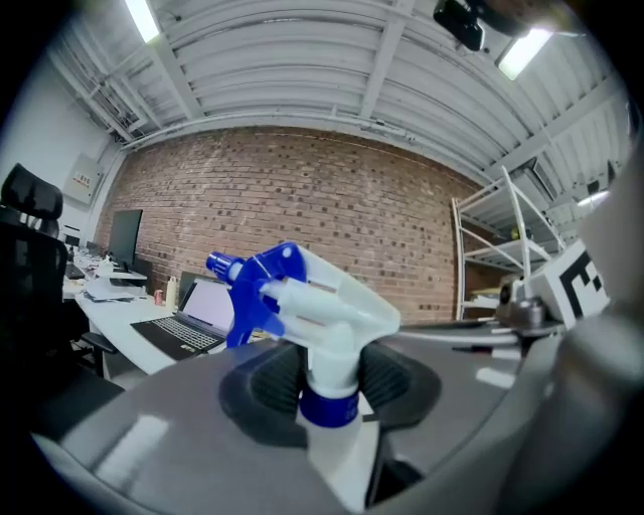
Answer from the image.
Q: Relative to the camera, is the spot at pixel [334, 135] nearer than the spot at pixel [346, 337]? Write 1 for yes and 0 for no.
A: 0
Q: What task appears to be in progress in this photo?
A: A gripper appears to be grasping a spray bottle by its neck.
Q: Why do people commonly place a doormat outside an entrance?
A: People place a doormat there so that visitors can wipe dirt and moisture from their shoes before entering.
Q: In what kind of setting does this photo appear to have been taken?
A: An office or laboratory workspace
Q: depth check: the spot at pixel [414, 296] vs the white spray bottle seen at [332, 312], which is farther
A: That's the spot at pixel [414, 296].
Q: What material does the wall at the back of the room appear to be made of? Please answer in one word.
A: Brick
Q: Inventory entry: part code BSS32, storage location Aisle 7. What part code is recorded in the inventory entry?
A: The part code recorded in the entry is BSS32.
